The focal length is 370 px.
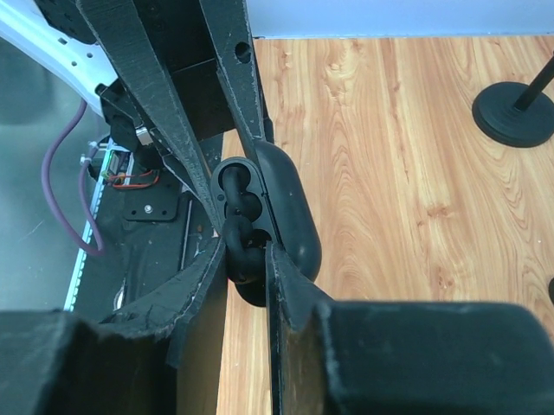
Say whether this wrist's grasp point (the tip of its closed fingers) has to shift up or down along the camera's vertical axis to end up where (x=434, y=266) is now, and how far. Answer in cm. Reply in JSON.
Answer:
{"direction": "down", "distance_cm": 5.3}

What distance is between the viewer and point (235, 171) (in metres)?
0.163

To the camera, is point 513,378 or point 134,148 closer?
point 513,378

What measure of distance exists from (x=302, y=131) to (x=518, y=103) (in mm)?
297

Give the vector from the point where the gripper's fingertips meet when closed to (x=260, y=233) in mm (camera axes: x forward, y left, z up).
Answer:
(1, -6, 6)

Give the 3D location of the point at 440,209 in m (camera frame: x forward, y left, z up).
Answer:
(0.477, -0.206, -0.003)

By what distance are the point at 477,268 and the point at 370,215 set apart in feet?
0.442

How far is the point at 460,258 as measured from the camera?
0.448 m

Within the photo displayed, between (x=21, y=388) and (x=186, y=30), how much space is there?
0.585 ft

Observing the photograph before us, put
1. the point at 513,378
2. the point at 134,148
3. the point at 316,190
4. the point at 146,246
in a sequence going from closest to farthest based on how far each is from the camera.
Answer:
1. the point at 513,378
2. the point at 134,148
3. the point at 146,246
4. the point at 316,190

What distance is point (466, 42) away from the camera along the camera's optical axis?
611 millimetres

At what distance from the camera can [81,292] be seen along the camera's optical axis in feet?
1.399

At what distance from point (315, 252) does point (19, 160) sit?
1.781 ft

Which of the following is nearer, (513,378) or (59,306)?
(513,378)

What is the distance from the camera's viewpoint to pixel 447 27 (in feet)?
2.150

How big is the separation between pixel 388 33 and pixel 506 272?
17.97 inches

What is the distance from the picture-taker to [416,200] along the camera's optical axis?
483mm

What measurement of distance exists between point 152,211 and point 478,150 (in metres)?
0.444

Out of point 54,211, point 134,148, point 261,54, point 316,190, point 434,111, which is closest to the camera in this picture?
point 54,211

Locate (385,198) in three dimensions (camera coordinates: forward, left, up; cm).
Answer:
(48.5, -13.9, 1.2)

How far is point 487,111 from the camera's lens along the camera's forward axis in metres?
0.528

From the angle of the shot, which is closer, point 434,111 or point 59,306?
point 59,306

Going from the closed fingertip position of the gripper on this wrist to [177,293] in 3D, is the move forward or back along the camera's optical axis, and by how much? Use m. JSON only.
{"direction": "back", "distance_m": 0.060}

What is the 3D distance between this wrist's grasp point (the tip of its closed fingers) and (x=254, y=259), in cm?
3.1

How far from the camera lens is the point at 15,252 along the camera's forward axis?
451 millimetres

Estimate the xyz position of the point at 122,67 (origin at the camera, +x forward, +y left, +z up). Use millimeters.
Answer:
(156, 67, 61)

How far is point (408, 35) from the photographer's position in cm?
67.0
